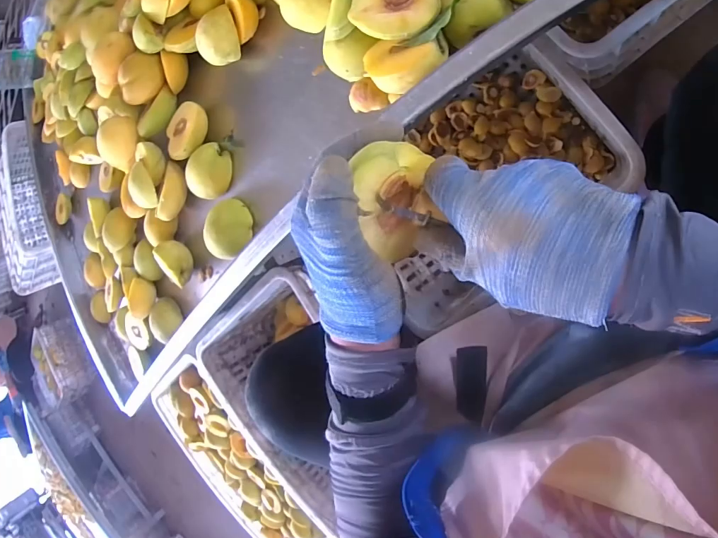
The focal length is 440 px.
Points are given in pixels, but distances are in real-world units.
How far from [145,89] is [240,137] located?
0.523 ft

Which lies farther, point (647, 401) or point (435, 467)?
point (435, 467)

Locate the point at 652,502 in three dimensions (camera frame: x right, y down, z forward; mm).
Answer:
(122, 109, 141)

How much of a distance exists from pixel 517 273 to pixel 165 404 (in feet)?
3.60

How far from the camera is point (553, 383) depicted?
333mm

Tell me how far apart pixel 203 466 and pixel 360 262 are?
1.07 metres

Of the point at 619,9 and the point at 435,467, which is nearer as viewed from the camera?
the point at 435,467

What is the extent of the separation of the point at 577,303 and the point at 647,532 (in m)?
0.12

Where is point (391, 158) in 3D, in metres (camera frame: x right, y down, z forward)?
(0.017, -0.063, 0.244)

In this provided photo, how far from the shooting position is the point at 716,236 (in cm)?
16.9

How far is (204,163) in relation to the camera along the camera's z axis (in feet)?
1.57

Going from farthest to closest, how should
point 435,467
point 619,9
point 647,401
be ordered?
point 619,9 > point 435,467 > point 647,401

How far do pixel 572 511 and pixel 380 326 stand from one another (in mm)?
157

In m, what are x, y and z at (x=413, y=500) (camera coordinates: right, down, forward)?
(0.025, 0.143, 0.241)

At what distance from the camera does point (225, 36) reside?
408 millimetres

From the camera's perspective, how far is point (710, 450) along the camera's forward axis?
141mm

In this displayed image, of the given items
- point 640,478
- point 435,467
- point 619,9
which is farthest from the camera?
point 619,9

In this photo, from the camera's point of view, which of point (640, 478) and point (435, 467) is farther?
point (435, 467)

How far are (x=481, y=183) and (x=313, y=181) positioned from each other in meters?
0.09

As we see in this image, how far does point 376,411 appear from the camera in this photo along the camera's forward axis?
0.956 ft

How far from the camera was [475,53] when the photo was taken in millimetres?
274

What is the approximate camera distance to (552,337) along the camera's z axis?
1.217 ft

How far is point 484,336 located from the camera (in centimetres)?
44.3
